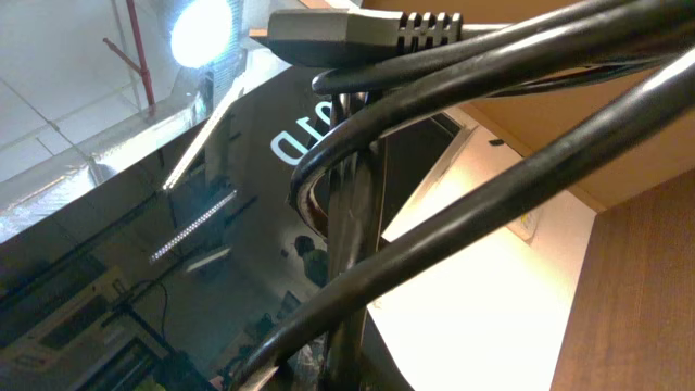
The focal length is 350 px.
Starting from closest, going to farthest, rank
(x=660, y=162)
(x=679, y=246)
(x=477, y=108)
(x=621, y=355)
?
1. (x=621, y=355)
2. (x=679, y=246)
3. (x=660, y=162)
4. (x=477, y=108)

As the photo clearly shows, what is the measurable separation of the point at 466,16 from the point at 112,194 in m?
0.80

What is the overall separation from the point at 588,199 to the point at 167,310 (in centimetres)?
97.3

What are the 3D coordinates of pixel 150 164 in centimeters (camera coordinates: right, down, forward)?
(-36.6, -5.9, 64.9)

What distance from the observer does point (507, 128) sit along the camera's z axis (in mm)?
907

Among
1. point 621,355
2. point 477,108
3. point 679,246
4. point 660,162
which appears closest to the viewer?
point 621,355

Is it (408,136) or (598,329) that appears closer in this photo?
(598,329)

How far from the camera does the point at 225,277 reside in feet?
1.95

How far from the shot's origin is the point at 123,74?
1919 mm

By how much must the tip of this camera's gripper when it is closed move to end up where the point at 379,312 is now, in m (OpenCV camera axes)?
(0.054, 0.162, 0.500)

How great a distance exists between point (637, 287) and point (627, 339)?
0.11 meters

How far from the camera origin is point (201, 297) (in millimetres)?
568

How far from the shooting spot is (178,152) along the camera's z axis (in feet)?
2.22

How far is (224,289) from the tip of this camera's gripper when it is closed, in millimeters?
543

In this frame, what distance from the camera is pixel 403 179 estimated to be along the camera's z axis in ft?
2.69

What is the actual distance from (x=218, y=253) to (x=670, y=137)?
91.7 centimetres

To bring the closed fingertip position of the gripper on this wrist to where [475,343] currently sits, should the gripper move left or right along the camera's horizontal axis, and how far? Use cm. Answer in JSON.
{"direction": "right", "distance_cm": 22.6}

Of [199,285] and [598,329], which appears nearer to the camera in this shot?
[199,285]

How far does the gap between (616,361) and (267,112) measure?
0.78 meters

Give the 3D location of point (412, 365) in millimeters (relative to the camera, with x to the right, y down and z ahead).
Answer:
(103, 274, 568)

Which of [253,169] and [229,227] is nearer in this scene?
[229,227]

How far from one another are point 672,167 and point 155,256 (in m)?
1.03

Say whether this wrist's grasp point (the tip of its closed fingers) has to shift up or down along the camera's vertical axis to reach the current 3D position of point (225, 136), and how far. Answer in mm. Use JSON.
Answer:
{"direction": "up", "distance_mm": 157}

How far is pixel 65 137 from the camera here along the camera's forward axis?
5.979 ft

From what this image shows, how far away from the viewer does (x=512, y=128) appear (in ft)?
2.96

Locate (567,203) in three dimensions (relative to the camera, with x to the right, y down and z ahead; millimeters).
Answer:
(554, 19, 884)

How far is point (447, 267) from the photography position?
68.2cm
